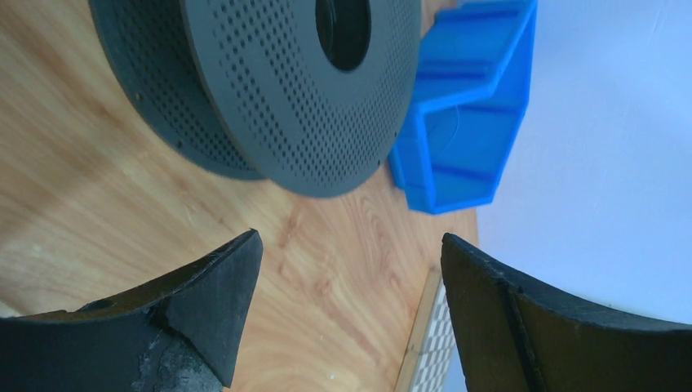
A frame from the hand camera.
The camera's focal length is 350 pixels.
<question>Camera-to-pixel [429, 273] range? Roughly is fine.</question>
<answer>63 centimetres</answer>
<question>Given 10 centimetres, is pixel [70, 254] nearer the camera than that? True or false?</question>
<answer>false</answer>
<question>quick q: pixel [24, 249] farther from cam than pixel [436, 139]? True or false?</question>
<answer>false</answer>
<question>Could you figure out which of pixel [93, 136] and pixel [638, 67] is farther away?</question>
<answer>pixel [638, 67]</answer>
<question>Please determine how far apart pixel [436, 139] and pixel [70, 254] are. Roughly is fine.</question>
<answer>42 centimetres</answer>
<question>Looking at this photo, what's the depth of pixel [558, 202]? Roughly is fine.</question>
<answer>72 centimetres</answer>
